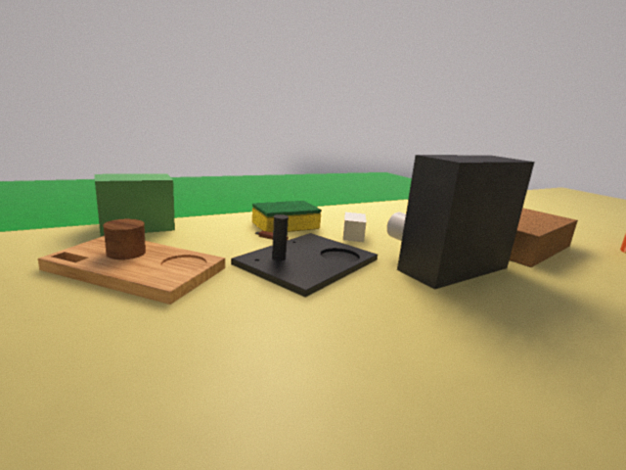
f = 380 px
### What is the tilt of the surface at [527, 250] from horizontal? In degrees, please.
about 90°

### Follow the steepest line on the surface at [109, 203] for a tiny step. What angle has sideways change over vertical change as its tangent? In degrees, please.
about 0°

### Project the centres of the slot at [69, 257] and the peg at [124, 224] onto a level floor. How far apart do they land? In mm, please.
about 51mm

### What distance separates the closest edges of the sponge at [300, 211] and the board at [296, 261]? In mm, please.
about 32mm

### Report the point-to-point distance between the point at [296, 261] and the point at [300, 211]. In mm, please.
about 141mm

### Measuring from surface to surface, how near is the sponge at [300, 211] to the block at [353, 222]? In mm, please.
about 36mm

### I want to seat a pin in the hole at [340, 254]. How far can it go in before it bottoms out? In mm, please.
about 5mm

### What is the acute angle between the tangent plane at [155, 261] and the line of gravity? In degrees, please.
about 89°

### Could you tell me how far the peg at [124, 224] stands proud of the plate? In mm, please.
about 32mm

